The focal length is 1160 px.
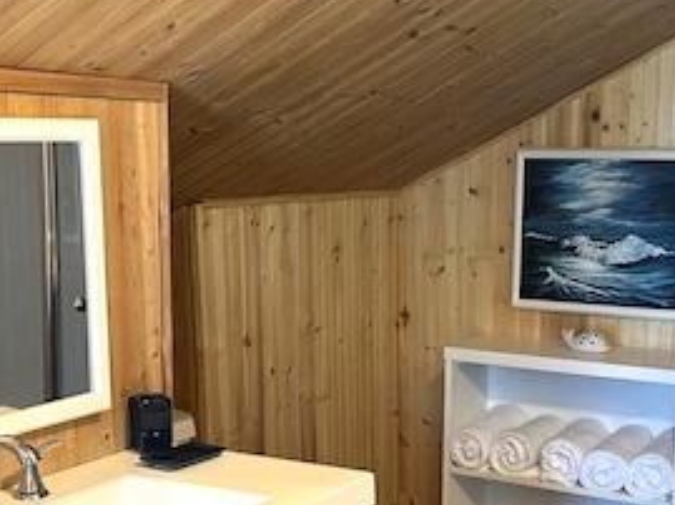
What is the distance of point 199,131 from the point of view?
2611 millimetres

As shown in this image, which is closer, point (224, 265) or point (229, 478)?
point (229, 478)

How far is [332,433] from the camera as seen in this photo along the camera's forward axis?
3657mm

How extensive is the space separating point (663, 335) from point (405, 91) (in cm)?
117

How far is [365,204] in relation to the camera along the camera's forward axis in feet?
12.2

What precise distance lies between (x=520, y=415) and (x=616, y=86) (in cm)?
107

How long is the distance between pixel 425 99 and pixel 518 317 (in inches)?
37.7

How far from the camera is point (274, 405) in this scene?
3.37 meters

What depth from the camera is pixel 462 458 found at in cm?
355

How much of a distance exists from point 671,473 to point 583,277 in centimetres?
69

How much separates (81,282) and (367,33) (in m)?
0.83

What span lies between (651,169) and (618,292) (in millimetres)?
381

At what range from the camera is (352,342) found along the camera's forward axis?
3.74m

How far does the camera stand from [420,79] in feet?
9.55

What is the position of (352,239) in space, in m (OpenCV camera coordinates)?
(0.05, -0.04, 3.68)

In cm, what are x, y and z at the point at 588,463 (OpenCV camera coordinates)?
(73, 61, 329)

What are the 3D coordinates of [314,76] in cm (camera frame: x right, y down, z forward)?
(-5, -38, 258)

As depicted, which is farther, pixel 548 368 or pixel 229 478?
pixel 548 368

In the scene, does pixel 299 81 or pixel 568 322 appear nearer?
pixel 299 81

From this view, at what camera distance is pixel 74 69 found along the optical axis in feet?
6.72

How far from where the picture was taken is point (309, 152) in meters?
3.05

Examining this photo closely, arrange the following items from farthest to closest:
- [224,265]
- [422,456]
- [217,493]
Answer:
[422,456], [224,265], [217,493]

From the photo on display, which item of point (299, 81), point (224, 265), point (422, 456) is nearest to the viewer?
point (299, 81)
